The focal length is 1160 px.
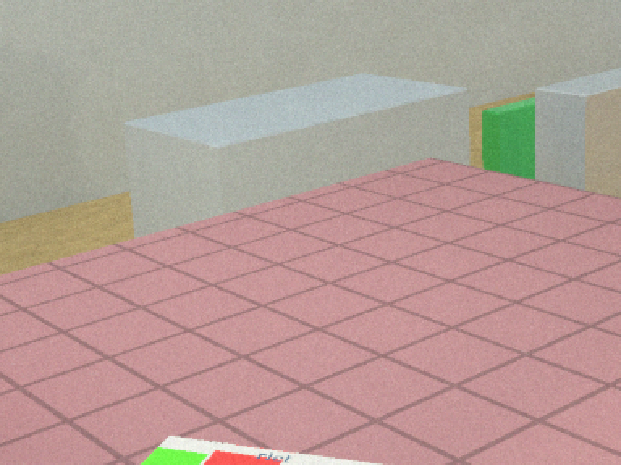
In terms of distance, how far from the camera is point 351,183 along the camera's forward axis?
1025mm

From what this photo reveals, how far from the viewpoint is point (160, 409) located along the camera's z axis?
0.615 metres

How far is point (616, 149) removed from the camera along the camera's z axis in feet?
8.491

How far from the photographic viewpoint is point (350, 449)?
1.845 feet

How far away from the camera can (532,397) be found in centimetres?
60.5

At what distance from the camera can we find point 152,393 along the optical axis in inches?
24.97

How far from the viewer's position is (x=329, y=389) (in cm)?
62.7

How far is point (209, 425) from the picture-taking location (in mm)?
594

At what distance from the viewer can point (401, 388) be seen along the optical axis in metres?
0.624
